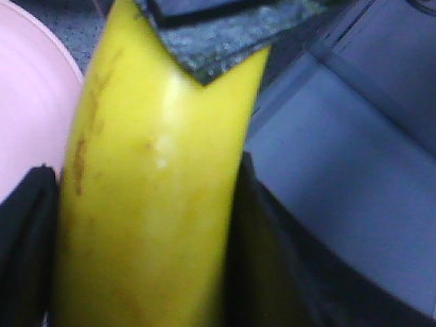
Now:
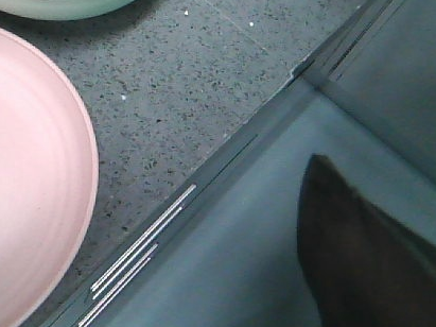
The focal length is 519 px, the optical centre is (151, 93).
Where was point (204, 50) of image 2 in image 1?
hidden
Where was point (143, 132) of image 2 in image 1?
hidden
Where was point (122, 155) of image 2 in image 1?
hidden
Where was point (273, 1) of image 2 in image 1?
out of view
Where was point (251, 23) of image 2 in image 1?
out of view
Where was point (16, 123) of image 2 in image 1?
[12, 96]
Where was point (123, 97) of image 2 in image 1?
hidden
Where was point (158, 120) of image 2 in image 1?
hidden
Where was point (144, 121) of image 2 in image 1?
hidden
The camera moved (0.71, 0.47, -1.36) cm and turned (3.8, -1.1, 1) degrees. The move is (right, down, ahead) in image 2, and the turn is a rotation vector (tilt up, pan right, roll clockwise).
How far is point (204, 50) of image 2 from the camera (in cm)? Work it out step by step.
Same point in image 1: hidden, so can't triangulate
Estimated depth ≈ 36.5 cm
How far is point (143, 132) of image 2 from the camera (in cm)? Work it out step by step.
Same point in image 1: hidden, so can't triangulate
Estimated depth ≈ 32.2 cm
